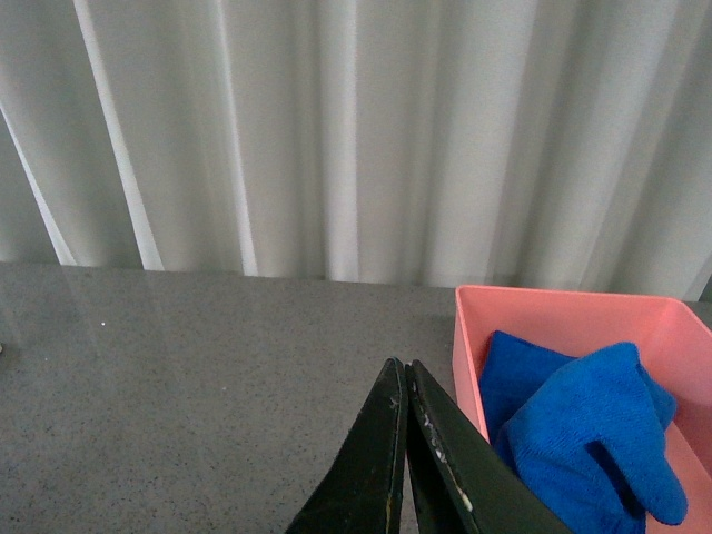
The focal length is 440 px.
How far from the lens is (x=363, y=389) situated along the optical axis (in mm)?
497

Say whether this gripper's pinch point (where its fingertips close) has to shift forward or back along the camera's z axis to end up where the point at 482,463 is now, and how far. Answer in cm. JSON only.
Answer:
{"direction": "back", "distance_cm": 3.3}

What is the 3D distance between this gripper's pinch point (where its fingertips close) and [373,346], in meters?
0.466

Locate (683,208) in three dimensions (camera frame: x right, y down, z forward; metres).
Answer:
(0.438, -0.085, 0.587)

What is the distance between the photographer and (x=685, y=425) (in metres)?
0.439

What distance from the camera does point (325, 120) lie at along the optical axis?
591mm

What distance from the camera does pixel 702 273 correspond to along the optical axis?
2.017ft

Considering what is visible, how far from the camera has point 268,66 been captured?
548 mm

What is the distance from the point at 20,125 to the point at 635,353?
761 mm

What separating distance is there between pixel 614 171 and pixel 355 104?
335 millimetres

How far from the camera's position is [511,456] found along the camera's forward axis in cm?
35.4

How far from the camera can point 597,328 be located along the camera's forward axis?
1.650 ft

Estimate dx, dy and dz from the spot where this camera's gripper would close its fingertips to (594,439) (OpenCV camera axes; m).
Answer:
(0.156, 0.093, 0.202)

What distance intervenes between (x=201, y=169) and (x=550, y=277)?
1.812 ft

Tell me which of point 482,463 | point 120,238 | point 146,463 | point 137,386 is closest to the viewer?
point 482,463

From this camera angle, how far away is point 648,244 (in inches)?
25.39

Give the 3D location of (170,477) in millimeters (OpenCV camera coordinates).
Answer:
(-170, 189, 403)

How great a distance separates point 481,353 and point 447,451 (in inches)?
19.23

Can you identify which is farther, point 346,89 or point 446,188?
point 446,188

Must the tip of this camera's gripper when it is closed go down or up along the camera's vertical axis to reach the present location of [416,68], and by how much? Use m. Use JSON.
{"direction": "up", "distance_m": 0.274}

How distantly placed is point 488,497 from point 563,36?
596mm

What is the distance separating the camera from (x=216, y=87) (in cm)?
57.4

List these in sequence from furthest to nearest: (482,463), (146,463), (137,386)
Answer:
(137,386)
(146,463)
(482,463)

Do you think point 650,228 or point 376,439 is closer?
point 376,439

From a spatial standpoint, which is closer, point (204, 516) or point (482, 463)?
point (482, 463)

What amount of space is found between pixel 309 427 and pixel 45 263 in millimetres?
588

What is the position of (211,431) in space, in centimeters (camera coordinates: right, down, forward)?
(-14.6, 16.1, 44.8)
